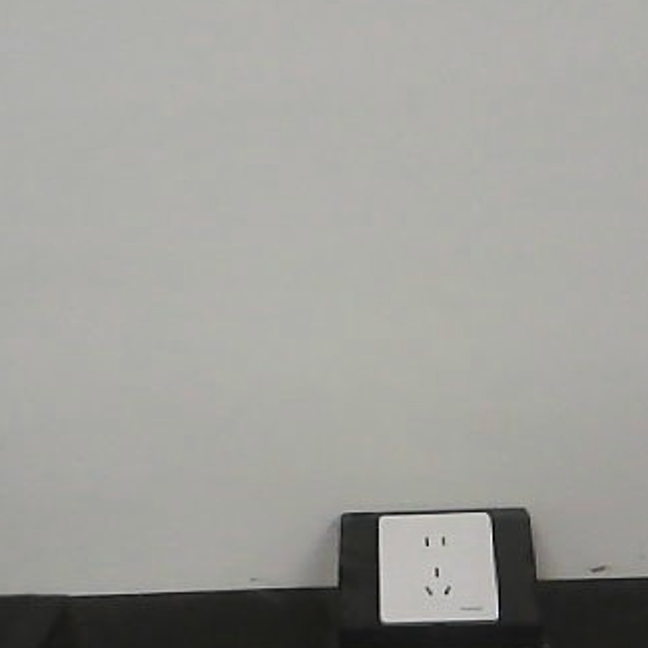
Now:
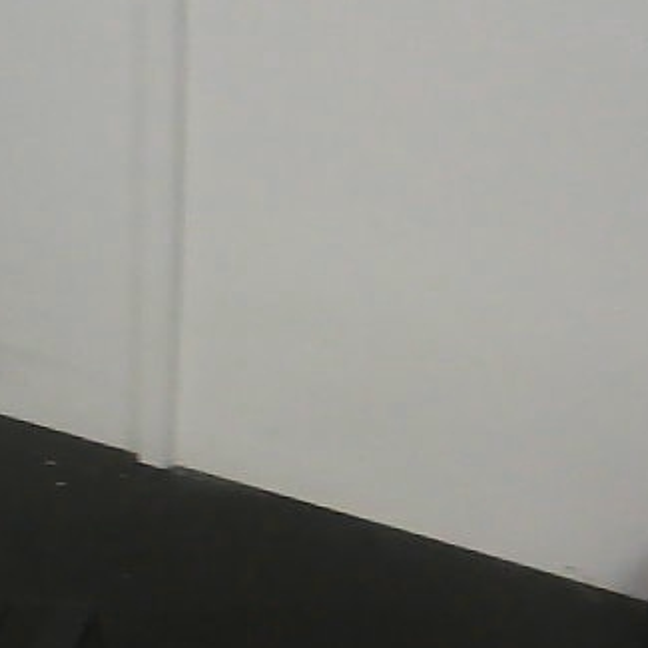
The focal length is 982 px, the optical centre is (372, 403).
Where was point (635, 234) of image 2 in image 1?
[205, 272]
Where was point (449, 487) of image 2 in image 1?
[119, 543]
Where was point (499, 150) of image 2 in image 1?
[49, 222]
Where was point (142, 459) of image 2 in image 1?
out of view
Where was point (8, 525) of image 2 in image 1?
out of view
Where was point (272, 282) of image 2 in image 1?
out of view
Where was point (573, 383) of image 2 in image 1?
[198, 418]
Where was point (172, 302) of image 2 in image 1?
out of view
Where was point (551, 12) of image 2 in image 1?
[50, 82]
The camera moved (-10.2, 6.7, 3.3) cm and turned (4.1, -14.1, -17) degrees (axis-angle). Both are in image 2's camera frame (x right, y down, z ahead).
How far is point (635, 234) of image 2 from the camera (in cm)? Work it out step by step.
Match in image 1: (205, 272)
Lens distortion: small
Corrected for the turn = (205, 272) rotated by (-4.1, 14.1, 17) degrees = (480, 336)
Parallax in x = 480 - 635 = -155 px
Pixels from centre = 480 - 372 = 108 px
Depth = (focal length * move right - pixels from centre * move ahead) / parallax = (982 * (-10.2) - 108 * 3.3) / (-155) = (-10016.4 - 356.4) / (-155) = -10372.8 / (-155) = 66.9 cm
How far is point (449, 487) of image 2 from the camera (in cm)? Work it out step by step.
Match in image 1: (119, 543)
Lens distortion: small
Corrected for the turn = (119, 543) rotated by (-4.1, 14.1, 17) degrees = (322, 565)
Parallax in x = 322 - 449 = -127 px
Pixels from centre = 322 - 372 = -50 px
Depth = (focal length * move right - pixels from centre * move ahead) / parallax = (982 * (-10.2) - (-50) * 3.3) / (-127) = (-10016.4 - (-165)) / (-127) = -9851.4 / (-127) = 77.6 cm
